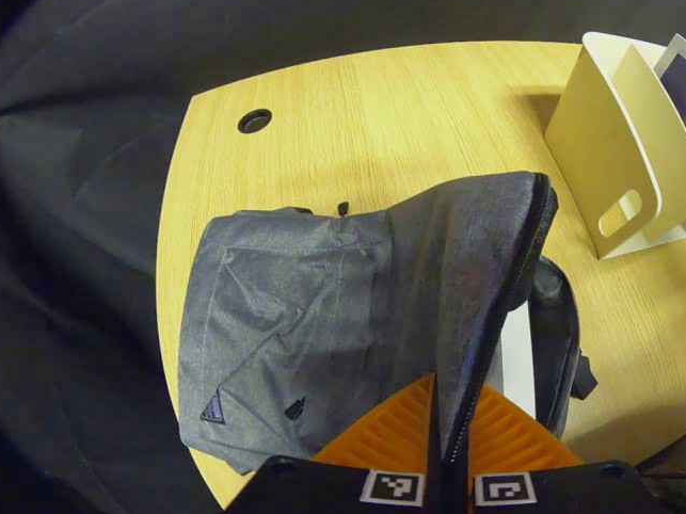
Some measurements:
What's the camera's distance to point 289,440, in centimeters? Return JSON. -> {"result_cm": 27.9}
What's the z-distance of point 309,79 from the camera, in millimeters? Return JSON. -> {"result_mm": 515}
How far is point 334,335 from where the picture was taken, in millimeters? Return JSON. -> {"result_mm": 313}
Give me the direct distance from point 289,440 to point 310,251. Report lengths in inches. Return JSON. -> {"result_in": 8.4}
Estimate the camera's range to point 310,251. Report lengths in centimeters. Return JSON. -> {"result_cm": 34.8}
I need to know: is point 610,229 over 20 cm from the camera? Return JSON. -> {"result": true}
